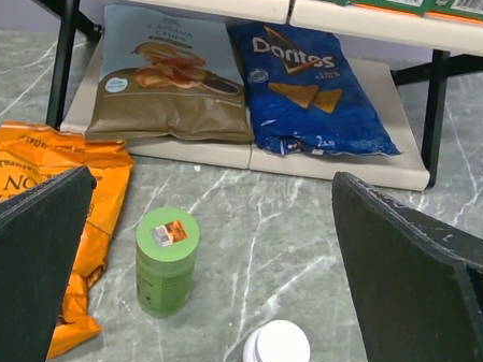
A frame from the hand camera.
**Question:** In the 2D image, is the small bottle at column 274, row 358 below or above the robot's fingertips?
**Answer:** below

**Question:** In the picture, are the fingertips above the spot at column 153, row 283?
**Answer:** yes

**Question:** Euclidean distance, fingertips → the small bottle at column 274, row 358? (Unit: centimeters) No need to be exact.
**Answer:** 21

